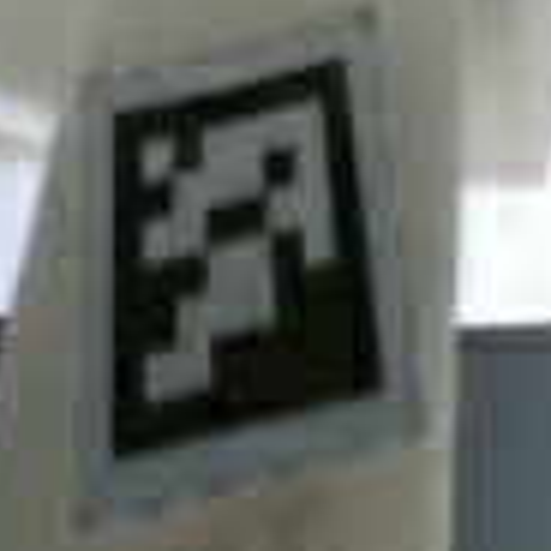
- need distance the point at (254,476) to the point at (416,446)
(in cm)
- 1.2cm
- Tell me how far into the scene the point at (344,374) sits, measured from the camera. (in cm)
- 7.3cm
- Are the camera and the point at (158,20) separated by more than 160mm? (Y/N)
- N
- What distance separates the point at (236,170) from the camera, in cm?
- 8.1cm
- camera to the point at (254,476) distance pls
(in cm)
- 7.1cm
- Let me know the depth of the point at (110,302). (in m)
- 0.077m
